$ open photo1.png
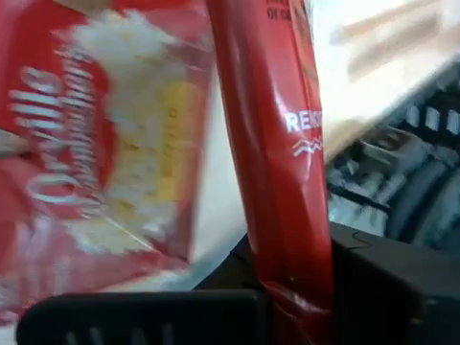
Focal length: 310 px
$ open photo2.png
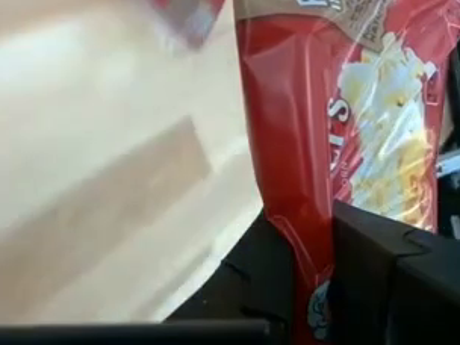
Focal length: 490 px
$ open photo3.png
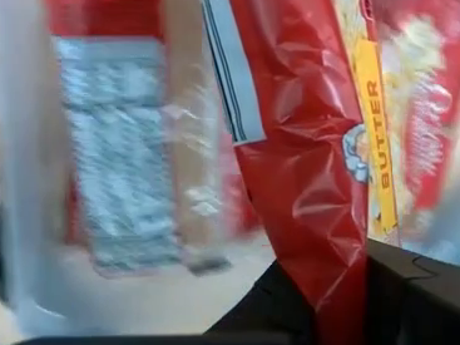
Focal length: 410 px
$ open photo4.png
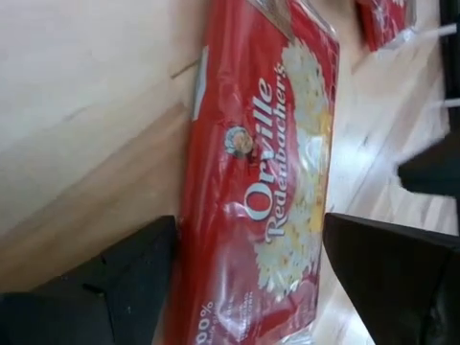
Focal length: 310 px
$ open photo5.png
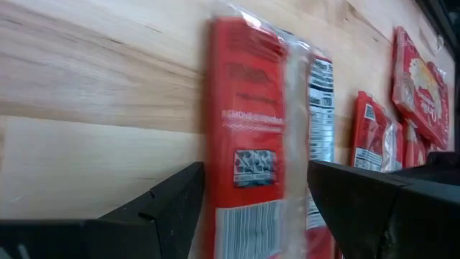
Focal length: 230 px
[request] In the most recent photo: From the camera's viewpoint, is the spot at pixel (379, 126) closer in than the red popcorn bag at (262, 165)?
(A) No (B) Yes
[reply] A
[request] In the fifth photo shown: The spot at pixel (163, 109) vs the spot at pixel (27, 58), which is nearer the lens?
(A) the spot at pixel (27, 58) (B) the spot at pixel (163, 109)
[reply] A
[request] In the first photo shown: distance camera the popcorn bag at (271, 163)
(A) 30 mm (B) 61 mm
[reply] B
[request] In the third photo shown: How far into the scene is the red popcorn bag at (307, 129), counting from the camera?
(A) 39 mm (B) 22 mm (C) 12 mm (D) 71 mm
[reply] D
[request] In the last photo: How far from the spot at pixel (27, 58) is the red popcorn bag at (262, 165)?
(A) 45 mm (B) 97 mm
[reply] B
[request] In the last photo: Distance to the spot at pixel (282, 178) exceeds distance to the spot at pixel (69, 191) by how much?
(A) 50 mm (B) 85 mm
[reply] A
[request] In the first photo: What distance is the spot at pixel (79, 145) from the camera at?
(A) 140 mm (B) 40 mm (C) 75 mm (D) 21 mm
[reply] A
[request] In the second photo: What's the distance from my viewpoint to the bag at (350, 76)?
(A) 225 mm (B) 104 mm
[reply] B
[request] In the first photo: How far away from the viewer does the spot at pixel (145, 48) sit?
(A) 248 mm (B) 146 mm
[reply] B
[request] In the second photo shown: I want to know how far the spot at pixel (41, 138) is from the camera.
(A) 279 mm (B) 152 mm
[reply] A
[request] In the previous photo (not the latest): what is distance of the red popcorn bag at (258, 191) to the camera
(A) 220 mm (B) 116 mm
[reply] B
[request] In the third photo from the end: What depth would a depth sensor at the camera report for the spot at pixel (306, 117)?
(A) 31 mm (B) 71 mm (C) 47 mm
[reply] B
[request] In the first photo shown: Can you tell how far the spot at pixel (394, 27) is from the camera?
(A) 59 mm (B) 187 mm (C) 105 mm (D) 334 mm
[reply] D
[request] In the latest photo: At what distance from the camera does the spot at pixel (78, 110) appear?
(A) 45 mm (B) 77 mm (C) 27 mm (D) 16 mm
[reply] B
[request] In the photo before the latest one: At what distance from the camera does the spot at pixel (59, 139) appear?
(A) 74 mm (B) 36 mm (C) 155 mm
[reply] A
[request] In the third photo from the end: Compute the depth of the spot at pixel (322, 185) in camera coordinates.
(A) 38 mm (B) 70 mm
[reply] B
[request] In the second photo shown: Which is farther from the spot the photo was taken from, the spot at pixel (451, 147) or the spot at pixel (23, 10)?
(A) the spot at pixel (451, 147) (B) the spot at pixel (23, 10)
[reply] A
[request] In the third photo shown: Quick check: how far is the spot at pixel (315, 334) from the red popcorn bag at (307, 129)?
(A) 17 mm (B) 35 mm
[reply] B
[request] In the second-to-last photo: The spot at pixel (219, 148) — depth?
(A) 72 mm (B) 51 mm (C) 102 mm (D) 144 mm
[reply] C
